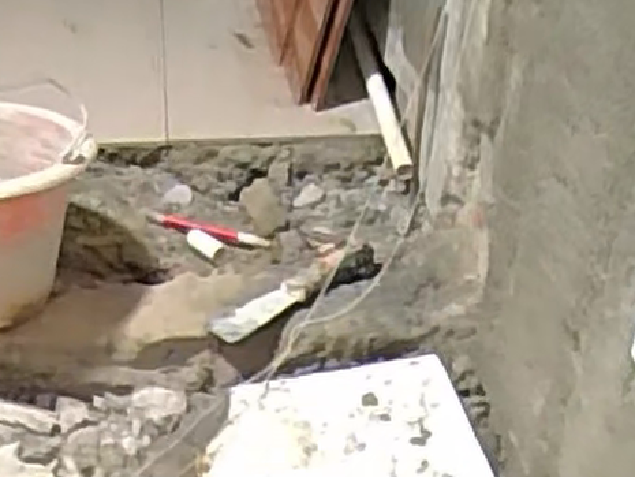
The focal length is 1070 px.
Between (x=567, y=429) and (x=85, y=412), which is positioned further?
(x=85, y=412)

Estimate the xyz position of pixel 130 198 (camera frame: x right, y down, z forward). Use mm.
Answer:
(-222, -47, 1260)

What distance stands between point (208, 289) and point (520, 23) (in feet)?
1.377

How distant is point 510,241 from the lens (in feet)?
3.218

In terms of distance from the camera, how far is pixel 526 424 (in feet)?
3.145

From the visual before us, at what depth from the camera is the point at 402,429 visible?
988 millimetres

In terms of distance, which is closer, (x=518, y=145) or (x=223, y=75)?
(x=518, y=145)

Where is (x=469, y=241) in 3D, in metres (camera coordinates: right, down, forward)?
(0.152, 0.003, 1.103)

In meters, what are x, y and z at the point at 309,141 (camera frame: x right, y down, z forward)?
(-0.011, -0.114, 1.275)

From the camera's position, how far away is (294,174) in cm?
126.5

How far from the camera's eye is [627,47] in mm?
721

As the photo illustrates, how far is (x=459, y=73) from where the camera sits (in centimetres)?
103.3

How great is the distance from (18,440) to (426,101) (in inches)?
21.03

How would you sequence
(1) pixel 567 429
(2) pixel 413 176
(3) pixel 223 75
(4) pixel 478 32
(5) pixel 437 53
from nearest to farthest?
(1) pixel 567 429, (4) pixel 478 32, (5) pixel 437 53, (2) pixel 413 176, (3) pixel 223 75

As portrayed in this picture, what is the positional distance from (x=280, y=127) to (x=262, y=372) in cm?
36.9

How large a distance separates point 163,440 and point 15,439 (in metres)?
0.141

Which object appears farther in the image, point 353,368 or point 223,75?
point 223,75

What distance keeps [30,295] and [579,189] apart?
523mm

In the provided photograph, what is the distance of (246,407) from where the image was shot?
3.318 feet

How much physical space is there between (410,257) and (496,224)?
172 mm

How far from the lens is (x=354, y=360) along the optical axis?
1.073 meters

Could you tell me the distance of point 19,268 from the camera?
99.4 centimetres

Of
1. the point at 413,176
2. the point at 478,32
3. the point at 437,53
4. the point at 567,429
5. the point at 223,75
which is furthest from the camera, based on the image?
the point at 223,75
